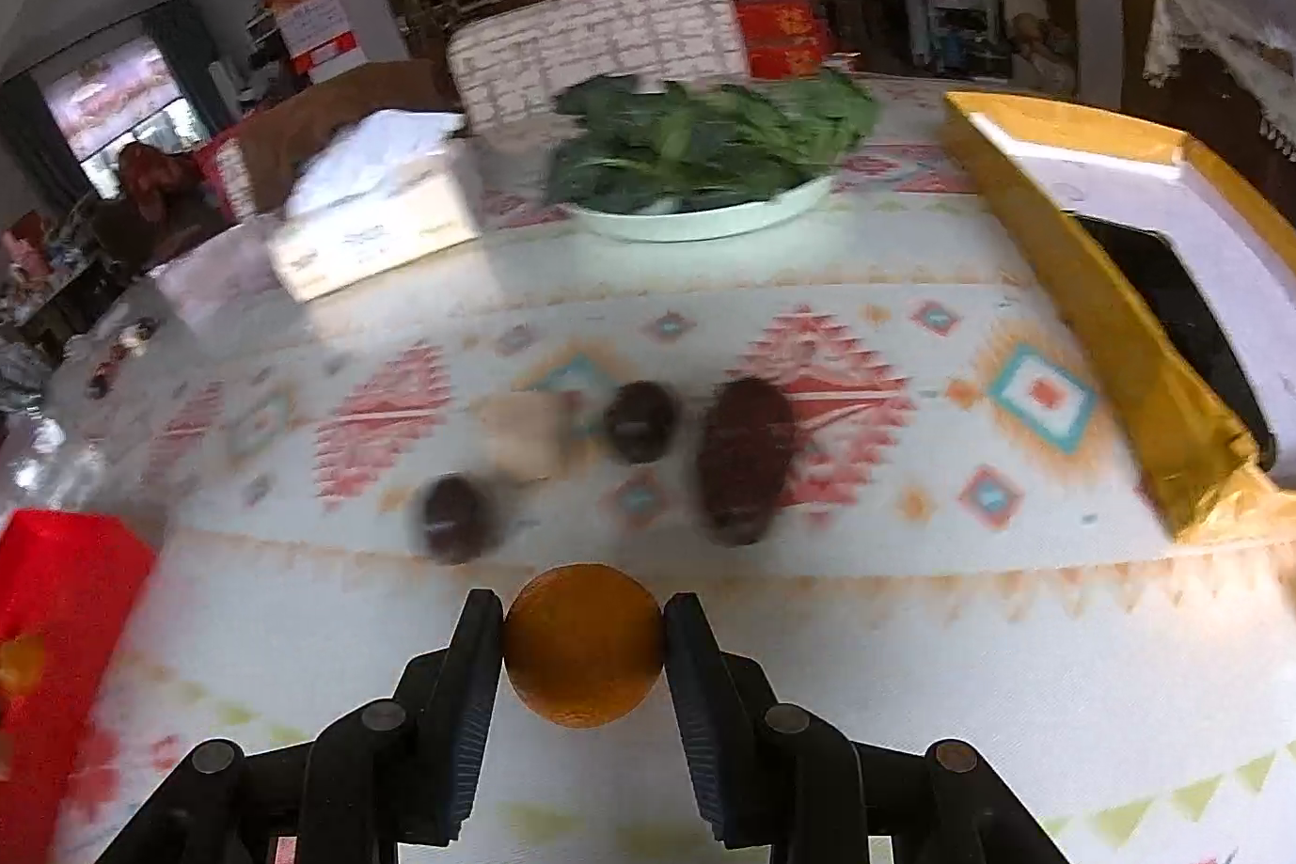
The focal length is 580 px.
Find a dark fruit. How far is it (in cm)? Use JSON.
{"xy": [640, 416], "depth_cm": 18.0}
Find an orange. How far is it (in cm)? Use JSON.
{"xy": [583, 633], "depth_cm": 11.2}
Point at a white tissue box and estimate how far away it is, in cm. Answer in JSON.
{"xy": [332, 247], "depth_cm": 34.3}
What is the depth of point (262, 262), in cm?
50.5
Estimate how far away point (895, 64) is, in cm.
244.5
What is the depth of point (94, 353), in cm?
60.7
